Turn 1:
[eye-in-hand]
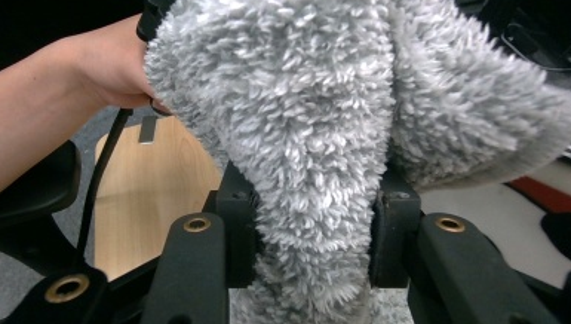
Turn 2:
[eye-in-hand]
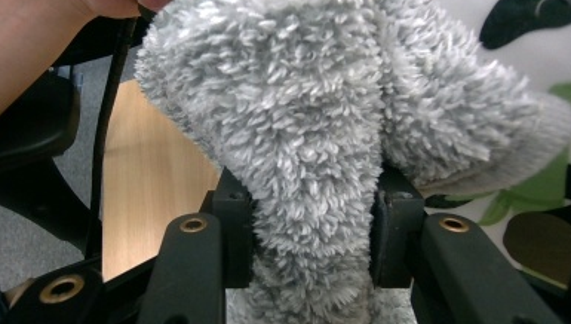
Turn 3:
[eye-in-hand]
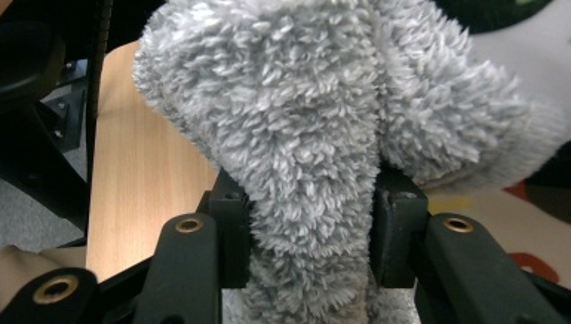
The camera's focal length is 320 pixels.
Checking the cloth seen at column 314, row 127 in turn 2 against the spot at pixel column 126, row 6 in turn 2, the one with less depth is the cloth seen at column 314, row 127 in turn 2.
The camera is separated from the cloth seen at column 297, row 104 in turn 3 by 2.9 in.
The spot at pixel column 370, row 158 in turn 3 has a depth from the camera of 3.1 in.
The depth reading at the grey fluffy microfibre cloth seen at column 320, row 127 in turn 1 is 2.9 in.
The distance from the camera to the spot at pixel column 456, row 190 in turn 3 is 3.5 in.
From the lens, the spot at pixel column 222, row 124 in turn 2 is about 3.1 in away.
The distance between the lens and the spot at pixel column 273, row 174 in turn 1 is 3.1 in.
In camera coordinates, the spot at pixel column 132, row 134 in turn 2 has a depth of 15.0 in.
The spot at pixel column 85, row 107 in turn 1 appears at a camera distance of 9.9 in.
